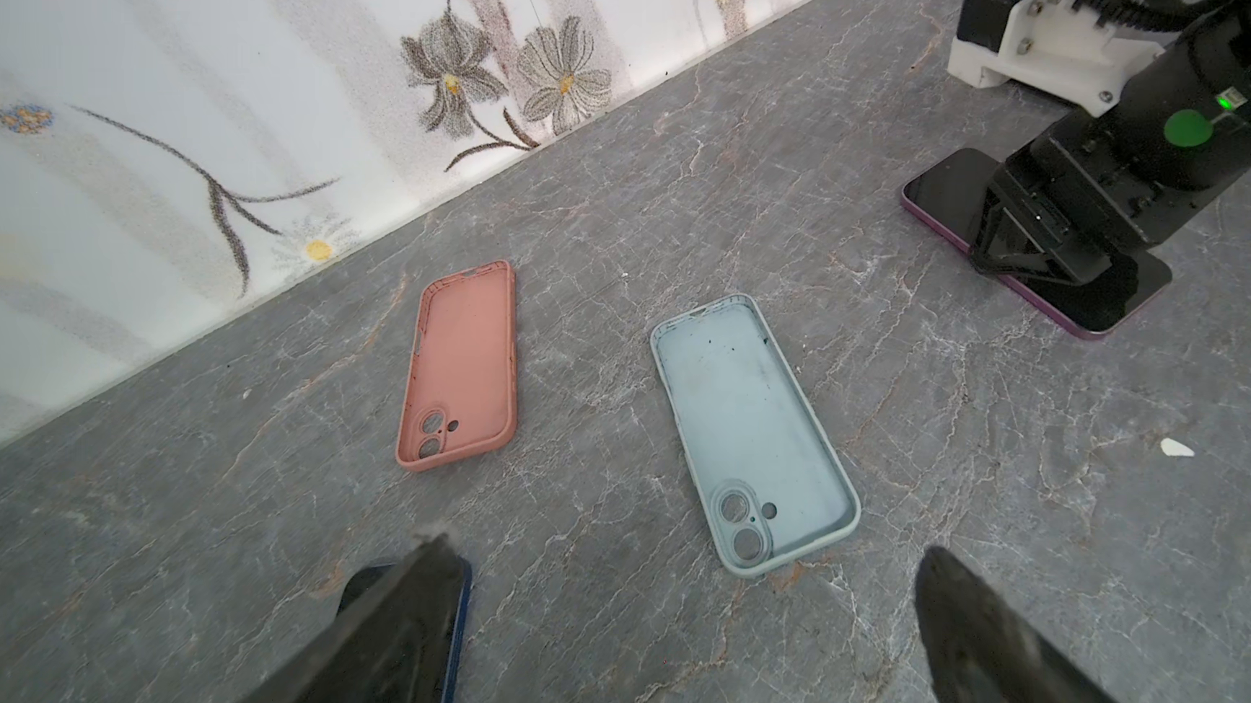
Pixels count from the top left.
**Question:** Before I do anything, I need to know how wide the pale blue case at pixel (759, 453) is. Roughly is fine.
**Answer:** Just about 8 centimeters.

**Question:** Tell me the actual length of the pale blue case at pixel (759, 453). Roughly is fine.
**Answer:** I make the pale blue case at pixel (759, 453) about 15 centimeters.

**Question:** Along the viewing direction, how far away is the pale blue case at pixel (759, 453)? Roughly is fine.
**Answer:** Maybe 27 centimeters.

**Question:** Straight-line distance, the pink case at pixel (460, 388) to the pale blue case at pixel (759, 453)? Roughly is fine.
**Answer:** Approximately 21 centimeters.

